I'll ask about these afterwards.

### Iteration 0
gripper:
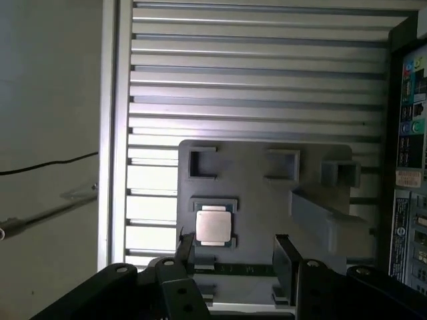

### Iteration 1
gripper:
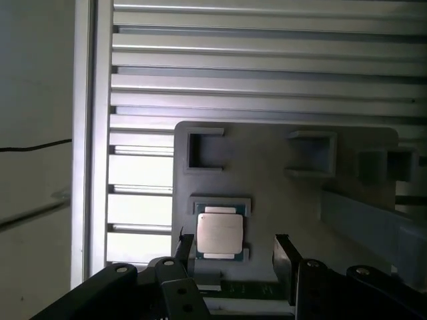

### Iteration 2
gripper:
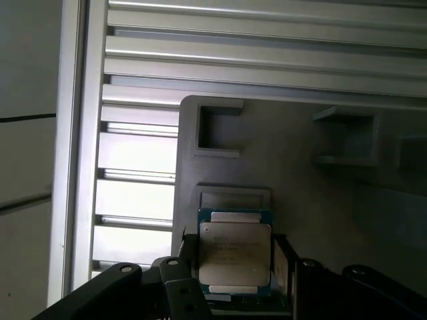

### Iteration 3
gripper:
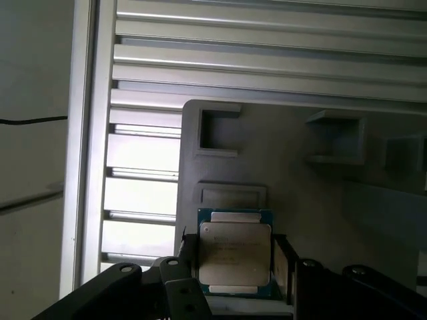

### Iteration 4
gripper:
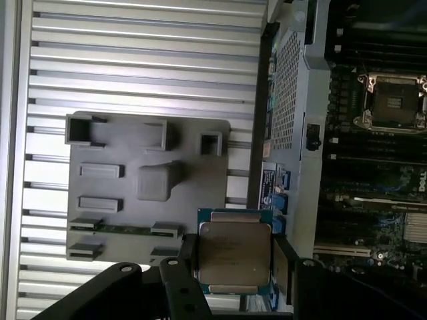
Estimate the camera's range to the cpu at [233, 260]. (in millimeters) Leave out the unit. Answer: 157
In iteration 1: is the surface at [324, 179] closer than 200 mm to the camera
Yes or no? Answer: no
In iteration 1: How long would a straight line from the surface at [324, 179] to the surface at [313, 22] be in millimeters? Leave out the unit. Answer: 153
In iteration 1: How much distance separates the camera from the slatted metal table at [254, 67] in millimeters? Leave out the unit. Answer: 259
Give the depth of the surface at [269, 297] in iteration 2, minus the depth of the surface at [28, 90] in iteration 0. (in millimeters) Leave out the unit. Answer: -988
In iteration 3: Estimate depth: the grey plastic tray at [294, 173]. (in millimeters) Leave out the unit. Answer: 230
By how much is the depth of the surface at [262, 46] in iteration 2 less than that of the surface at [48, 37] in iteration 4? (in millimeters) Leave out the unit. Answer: 148
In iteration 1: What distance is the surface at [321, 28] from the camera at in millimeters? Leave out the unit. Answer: 256
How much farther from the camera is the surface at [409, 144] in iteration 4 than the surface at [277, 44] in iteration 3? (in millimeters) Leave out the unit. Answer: 111
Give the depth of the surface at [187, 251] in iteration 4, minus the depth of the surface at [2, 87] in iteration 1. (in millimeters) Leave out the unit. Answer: -940
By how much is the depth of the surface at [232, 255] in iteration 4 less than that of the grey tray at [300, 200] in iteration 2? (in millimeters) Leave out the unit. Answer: 57
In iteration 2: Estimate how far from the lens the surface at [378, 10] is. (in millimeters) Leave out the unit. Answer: 214
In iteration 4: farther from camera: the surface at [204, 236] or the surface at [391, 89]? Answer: surface at [391, 89]
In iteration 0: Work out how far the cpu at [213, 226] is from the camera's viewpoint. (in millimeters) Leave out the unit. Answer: 318
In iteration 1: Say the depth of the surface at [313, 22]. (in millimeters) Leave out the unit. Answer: 256
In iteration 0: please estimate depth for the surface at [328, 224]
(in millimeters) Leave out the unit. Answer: 200
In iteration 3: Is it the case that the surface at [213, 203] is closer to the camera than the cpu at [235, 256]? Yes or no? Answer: no
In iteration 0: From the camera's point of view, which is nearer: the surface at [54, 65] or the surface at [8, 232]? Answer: surface at [8, 232]
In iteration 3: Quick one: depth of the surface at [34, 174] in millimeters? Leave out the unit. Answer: 1051
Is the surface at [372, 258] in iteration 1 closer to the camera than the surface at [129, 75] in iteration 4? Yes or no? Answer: yes
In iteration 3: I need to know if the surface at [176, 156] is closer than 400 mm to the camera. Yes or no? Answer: yes
